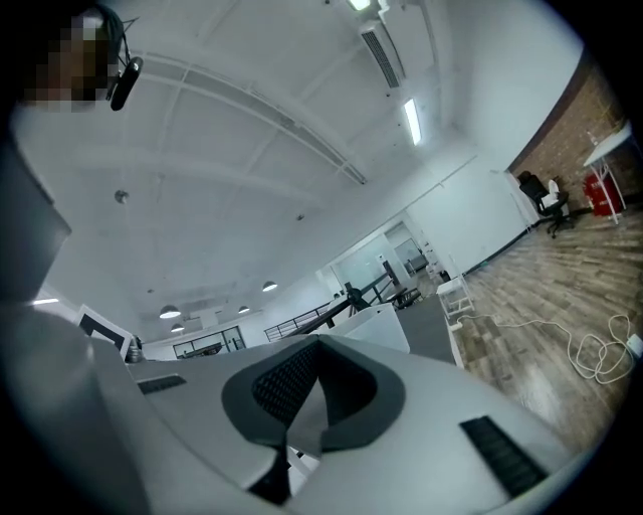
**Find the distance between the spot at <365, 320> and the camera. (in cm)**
Approximately 76.4 cm.

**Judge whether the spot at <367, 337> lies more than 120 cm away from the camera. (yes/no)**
No.

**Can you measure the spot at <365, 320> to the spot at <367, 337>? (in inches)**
Approximately 9.9 in.

